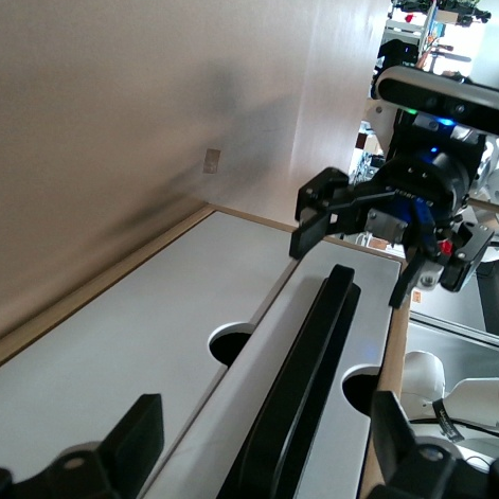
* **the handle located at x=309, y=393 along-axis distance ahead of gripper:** 2 inches
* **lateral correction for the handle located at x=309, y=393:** Right
